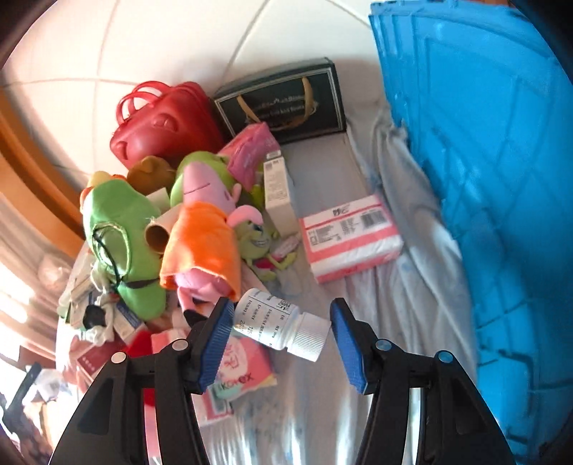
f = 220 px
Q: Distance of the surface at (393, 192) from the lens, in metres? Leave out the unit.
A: 0.342
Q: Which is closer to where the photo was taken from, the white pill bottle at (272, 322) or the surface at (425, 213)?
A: white pill bottle at (272, 322)
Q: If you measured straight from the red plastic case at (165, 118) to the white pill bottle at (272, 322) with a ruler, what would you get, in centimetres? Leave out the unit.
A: 50.1
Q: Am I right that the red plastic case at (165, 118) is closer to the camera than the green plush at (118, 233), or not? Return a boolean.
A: False
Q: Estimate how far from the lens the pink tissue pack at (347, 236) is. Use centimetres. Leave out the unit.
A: 27.4
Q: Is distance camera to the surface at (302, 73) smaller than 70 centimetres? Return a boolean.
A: True
